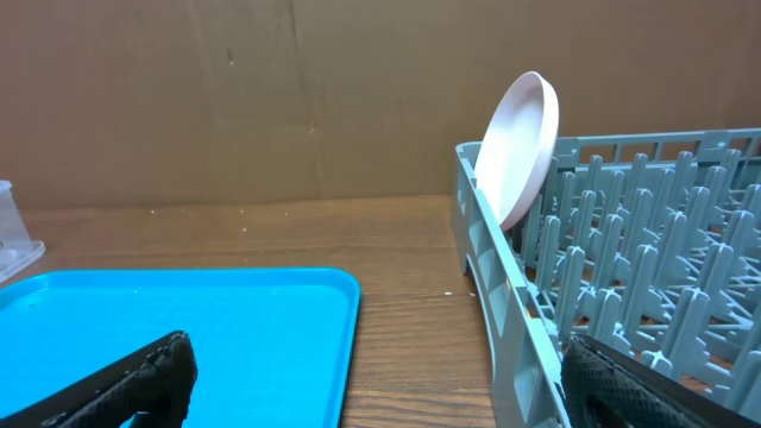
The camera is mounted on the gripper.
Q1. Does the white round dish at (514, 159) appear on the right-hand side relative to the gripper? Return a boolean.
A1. true

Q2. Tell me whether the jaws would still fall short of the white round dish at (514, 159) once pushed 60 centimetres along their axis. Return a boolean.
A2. false

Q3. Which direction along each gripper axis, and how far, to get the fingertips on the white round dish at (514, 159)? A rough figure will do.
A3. Move the gripper 16 centimetres to the right, 6 centimetres down and 37 centimetres forward.

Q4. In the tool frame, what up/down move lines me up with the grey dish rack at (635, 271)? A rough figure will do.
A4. The gripper's vertical error to the grey dish rack at (635, 271), expressed in its own frame, is 9 centimetres down.

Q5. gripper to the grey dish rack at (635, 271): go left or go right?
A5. For the grey dish rack at (635, 271), it's right.

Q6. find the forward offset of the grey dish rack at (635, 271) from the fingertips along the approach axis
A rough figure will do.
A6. 18 centimetres in the pointing direction.

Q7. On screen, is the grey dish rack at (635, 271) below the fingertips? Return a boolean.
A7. False.

